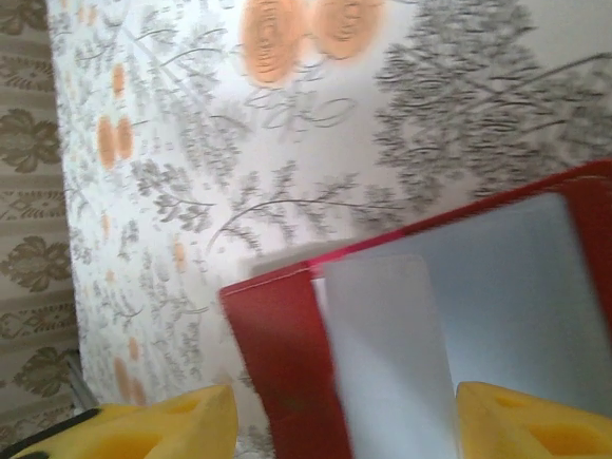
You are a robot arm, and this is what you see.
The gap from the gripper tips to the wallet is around 0.049 meters.
